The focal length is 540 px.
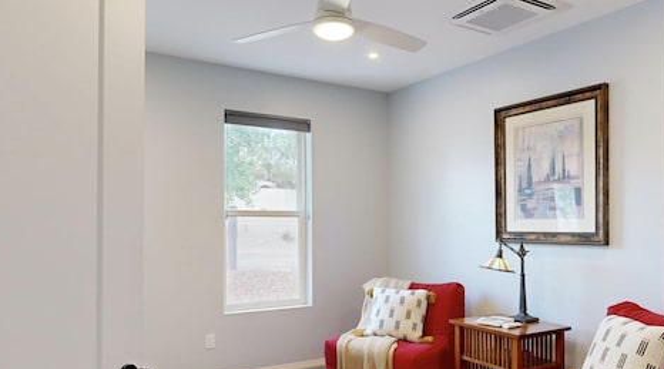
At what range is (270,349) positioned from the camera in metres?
4.52

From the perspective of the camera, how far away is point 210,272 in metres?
4.32

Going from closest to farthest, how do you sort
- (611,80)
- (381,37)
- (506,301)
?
(381,37)
(611,80)
(506,301)

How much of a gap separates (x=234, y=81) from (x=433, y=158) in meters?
1.79

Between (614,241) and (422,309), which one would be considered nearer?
(614,241)

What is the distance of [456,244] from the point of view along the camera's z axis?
171 inches

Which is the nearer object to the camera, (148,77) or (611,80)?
(611,80)

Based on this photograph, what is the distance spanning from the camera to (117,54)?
135 cm

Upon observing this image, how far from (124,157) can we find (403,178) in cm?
382

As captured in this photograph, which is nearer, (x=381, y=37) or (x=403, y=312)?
(x=381, y=37)

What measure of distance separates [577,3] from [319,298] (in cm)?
308

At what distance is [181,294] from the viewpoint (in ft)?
13.8

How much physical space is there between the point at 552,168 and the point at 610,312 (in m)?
1.06

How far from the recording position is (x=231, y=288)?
178 inches

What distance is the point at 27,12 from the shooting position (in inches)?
44.7

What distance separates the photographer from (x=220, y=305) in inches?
171

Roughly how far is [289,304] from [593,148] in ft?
9.17

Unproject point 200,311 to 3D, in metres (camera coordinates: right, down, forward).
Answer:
(-1.02, 0.99, 4.25)

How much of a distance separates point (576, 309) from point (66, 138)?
3.14 meters

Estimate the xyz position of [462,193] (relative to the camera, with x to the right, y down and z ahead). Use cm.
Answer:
(106, 7, 429)

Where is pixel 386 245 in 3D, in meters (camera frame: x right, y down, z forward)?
(0.54, 0.60, 5.17)

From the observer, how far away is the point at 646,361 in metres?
2.26

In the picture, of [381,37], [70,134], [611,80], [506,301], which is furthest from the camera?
[506,301]
